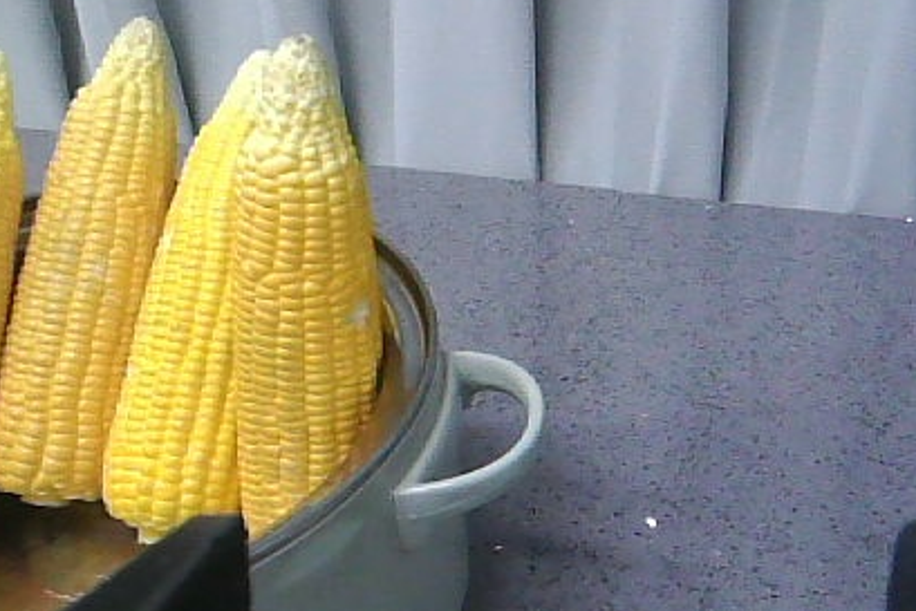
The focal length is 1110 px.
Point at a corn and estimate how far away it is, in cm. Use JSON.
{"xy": [113, 166], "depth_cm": 39.9}
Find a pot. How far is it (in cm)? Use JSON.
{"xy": [361, 576], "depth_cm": 31.5}
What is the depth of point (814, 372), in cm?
57.8
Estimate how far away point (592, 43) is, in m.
0.706
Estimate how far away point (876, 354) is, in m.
0.591
